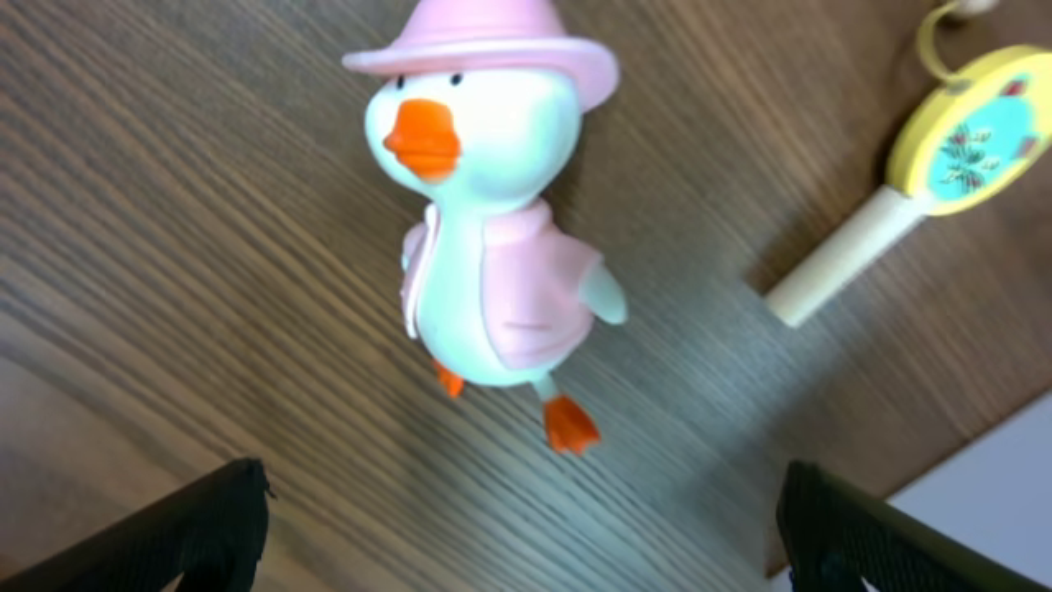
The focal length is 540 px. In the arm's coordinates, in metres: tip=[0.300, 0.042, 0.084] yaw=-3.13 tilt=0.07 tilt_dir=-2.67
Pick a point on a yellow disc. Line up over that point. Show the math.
Yellow disc: pixel (973, 140)
Going straight down, the gripper lands at: (514, 354)
Gap right in the image ≈ 0.135 m
Gap up in the image ≈ 0.049 m
Image right, in the arm's axes = (cos(yaw), sin(yaw)) = (cos(-3.13), sin(-3.13)) = (-1.000, -0.012)
Image up, in the arm's axes = (-sin(yaw), cos(yaw)) = (0.012, -1.000)
Move = gap right × image right + gap up × image up = 0.135 × (-1.000, -0.012) + 0.049 × (0.012, -1.000) = (-0.134, -0.051) m
New position = tip + move = (0.300, 0.042) + (-0.134, -0.051) = (0.166, -0.009) m
Distance to move = √((-0.134)² + (-0.051)²) = 0.143 m
Lined up to begin with (within 0.02 m)? 0.143 ≥ 0.02, so no
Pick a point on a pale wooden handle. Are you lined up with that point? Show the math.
Pale wooden handle: pixel (893, 212)
Going straight down, the gripper lands at: (514, 354)
Gap right in the image ≈ 0.119 m
Gap up in the image ≈ 0.027 m
Image right, in the arm's axes = (cos(yaw), sin(yaw)) = (cos(-3.13), sin(-3.13)) = (-1.000, -0.012)
Image up, in the arm's axes = (-sin(yaw), cos(yaw)) = (0.012, -1.000)
Move = gap right × image right + gap up × image up = 0.119 × (-1.000, -0.012) + 0.027 × (0.012, -1.000) = (-0.119, -0.028) m
New position = tip + move = (0.300, 0.042) + (-0.119, -0.028) = (0.181, 0.014) m
Distance to move = √((-0.119)² + (-0.028)²) = 0.122 m
Lined up (within 0.02 m)? 0.122 ≥ 0.02, so no
